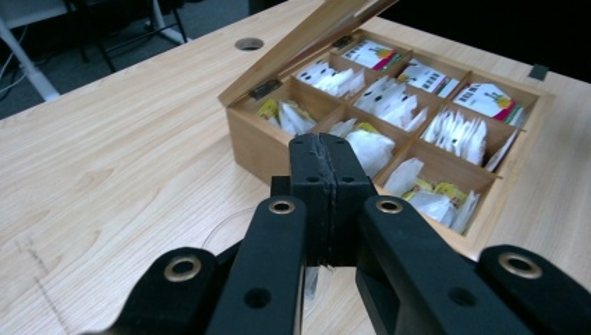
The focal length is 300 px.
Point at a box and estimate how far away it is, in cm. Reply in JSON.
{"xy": [446, 85], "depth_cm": 32.4}
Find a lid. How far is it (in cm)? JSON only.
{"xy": [339, 16], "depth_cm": 15.4}
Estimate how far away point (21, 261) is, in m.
0.25
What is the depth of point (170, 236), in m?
0.27
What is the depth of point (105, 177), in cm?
31.7
